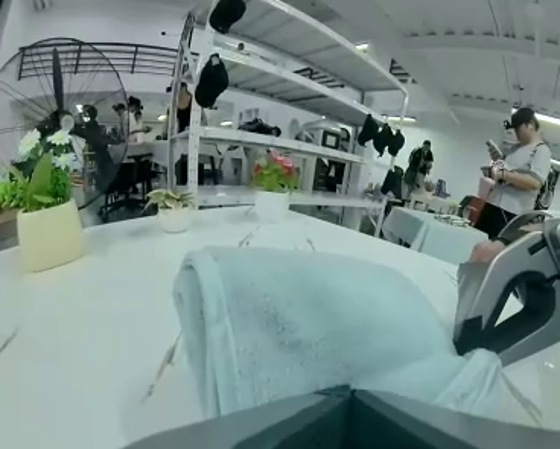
Q: Tell me the distance between the camera and the spot at (288, 183). In centimetres, please.
A: 53.3
Q: Quick one: depth of the spot at (349, 245)? In centimetres, please.
A: 41.0
Q: What's the distance from my viewpoint to the spot at (236, 239)? In centimetres, please.
A: 40.3
Q: How far is the spot at (264, 201) from me, looking through this camera? In centimetres, please.
A: 52.1
Q: How much farther off is the spot at (283, 206) than the spot at (481, 318)? In centimetres, please.
A: 43.1
Q: How far is the spot at (414, 222) from me, looking through this camera? In centimetres, please.
A: 151.0
